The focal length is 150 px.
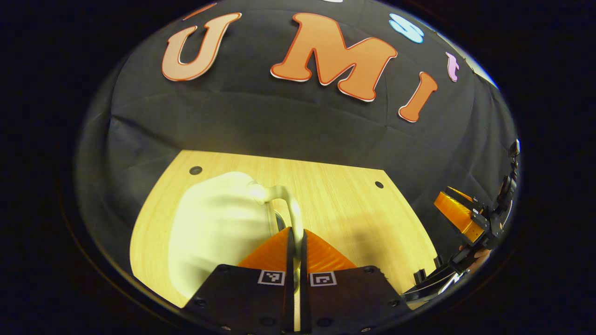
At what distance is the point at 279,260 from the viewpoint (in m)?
0.08

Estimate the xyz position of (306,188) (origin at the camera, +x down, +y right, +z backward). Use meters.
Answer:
(0.087, 0.038, -0.591)

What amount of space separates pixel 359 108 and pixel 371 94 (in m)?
0.08

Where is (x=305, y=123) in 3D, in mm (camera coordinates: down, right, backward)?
(-198, 31, -539)

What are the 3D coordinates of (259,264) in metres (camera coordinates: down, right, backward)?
(0.071, -0.025, -0.077)

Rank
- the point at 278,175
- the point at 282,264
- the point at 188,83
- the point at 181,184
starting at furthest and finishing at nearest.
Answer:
the point at 278,175 → the point at 181,184 → the point at 188,83 → the point at 282,264

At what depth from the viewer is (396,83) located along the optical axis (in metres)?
0.38

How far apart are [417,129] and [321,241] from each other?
0.67 m

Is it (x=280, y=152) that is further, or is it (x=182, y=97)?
(x=280, y=152)

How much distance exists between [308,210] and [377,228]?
0.29m

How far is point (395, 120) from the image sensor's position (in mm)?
491

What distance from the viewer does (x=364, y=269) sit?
0.06 metres

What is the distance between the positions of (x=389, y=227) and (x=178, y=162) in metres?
0.97

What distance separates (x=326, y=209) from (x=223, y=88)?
589 millimetres

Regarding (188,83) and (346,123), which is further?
(346,123)

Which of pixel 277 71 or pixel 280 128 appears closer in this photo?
pixel 277 71

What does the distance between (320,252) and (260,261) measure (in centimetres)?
4.5

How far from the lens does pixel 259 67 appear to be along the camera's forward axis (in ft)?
1.08

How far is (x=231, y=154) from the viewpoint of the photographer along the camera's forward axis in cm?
65.6

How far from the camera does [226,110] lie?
16.92 inches

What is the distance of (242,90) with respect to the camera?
386mm

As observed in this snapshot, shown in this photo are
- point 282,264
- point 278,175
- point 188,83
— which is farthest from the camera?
point 278,175

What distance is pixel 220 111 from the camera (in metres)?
0.43
